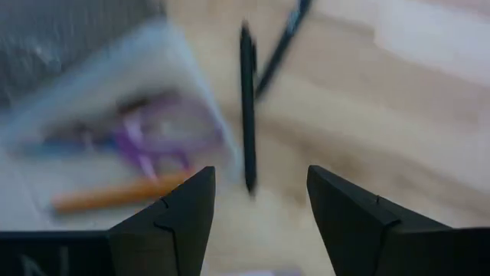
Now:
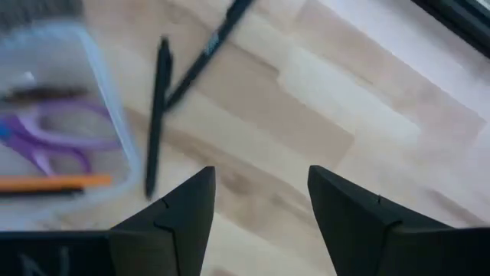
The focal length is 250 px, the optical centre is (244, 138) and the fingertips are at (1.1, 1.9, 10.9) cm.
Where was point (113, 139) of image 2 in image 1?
[215, 134]
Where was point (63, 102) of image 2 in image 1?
[161, 105]
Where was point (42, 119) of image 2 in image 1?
[143, 124]
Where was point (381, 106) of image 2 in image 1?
out of view
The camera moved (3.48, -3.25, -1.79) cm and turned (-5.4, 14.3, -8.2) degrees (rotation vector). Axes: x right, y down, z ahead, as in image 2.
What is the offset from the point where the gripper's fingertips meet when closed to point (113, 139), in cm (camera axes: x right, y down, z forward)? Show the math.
Same point in image 1: (215, 134)
Lens distortion: small
Without the rotation = (215, 134) rotated by (5.4, -14.3, 8.2) degrees = (151, 100)
Disparity in y = 100 - 139 = -39 px
Pixels from centre = 100 - 138 = -38 px
Depth = (focal length · move down - pixels from centre · move ahead) / disparity = (250 · (-3.25) - (-38) · (-1.79)) / (-39) = (-812.5 - 68.02) / (-39) = -880.52 / (-39) = 22.6 cm
Right of the camera ≈ -12.0 cm
Down from the camera ≈ 0.1 cm
Offset = (right, down, depth) - fingertips = (-12.0, 0.1, 22.6) - (1.1, 1.9, 10.9) = (-13.1, -1.8, 11.7) cm
Would the fingertips close on that exact spot? no
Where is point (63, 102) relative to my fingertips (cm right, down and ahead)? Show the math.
Same point in image 1: (161, 105)
Lens distortion: small
Without the rotation = (161, 105) rotated by (5.4, -14.3, 8.2) degrees = (90, 57)
Disparity in y = 57 - 102 = -45 px
Pixels from centre = 57 - 138 = -81 px
Depth = (focal length · move down - pixels from centre · move ahead) / disparity = (250 · (-3.25) - (-81) · (-1.79)) / (-45) = (-812.5 - 144.99) / (-45) = -957.49 / (-45) = 21.3 cm
Right of the camera ≈ -15.6 cm
Down from the camera ≈ -3.1 cm
Offset = (right, down, depth) - fingertips = (-15.6, -3.1, 21.3) - (1.1, 1.9, 10.9) = (-16.7, -5.0, 10.4) cm
Would the fingertips close on that exact spot? no
